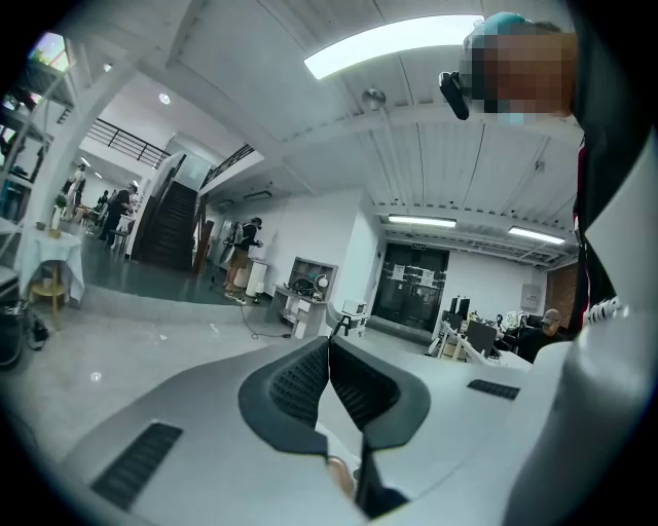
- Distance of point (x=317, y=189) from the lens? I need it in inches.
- around 134.6 inches
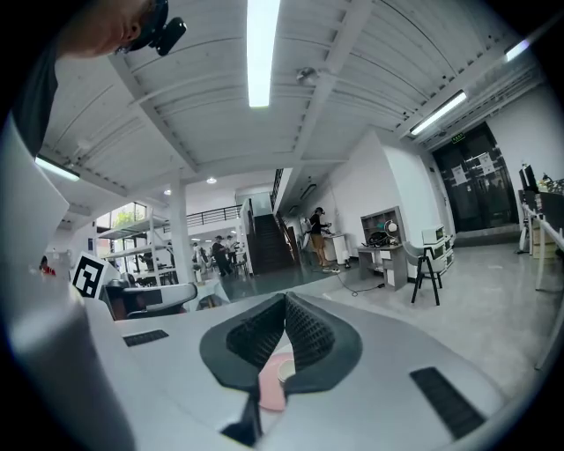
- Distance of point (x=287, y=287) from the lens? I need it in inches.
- around 104.3 inches
